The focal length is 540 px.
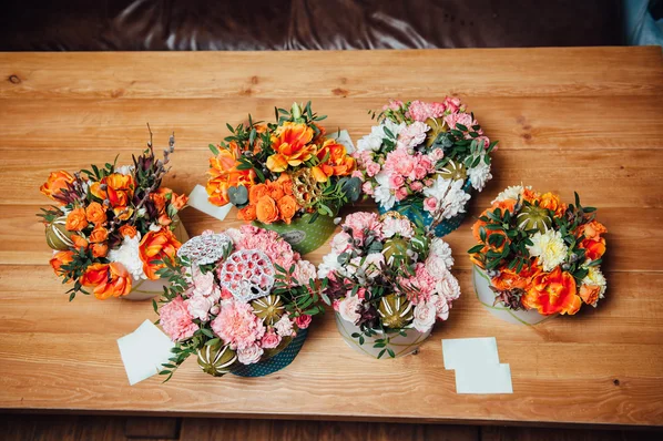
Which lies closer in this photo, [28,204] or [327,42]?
[28,204]

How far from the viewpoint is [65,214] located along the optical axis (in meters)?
1.10

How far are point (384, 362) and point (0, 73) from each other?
1393mm

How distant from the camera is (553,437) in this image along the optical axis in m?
1.57

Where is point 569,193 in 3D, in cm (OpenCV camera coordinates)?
(59, -7, 132)

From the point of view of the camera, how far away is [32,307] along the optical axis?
1243mm

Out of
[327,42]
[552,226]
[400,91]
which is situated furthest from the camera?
[327,42]

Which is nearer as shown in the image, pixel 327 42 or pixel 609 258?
pixel 609 258

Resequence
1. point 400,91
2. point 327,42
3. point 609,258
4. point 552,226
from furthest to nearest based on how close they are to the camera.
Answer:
point 327,42 → point 400,91 → point 609,258 → point 552,226

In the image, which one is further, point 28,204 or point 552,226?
point 28,204

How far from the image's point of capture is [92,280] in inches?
42.2

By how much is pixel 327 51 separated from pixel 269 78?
0.19 meters

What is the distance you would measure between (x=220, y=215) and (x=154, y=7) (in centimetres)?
92

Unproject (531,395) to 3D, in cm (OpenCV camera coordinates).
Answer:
(41, 36, 110)

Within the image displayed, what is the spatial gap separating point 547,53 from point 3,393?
1604mm

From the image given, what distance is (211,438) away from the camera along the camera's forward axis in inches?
63.6

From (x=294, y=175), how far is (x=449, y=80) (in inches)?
23.7

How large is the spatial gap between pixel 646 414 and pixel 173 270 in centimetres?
98

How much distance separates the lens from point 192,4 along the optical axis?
1.81m

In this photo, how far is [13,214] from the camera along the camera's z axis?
137 cm

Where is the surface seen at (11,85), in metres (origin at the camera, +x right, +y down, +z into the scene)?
(-0.93, -0.39, 1.57)

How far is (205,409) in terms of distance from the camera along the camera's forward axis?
3.64 ft

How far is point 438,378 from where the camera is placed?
44.2 inches
